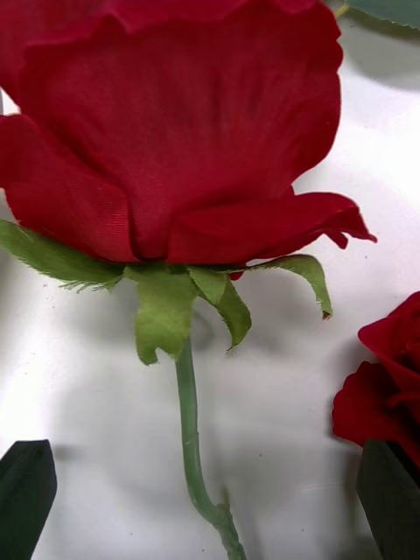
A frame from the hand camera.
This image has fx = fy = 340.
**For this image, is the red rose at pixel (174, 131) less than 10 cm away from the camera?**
yes

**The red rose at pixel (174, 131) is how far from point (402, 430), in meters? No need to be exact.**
~0.12 m

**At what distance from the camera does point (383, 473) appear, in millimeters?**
~89 mm

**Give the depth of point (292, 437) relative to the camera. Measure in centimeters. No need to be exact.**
~12 cm

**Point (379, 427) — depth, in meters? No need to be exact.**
~0.12 m

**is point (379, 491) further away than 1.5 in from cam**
yes

